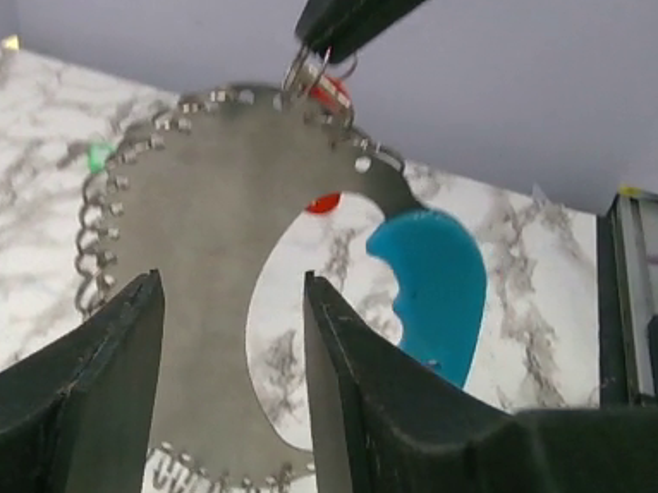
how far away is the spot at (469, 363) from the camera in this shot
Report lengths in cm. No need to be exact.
Roughly 22 cm from the viewpoint.
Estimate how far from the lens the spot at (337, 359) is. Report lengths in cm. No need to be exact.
Depth: 10 cm.
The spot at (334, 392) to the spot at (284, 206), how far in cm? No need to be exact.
10 cm or so.
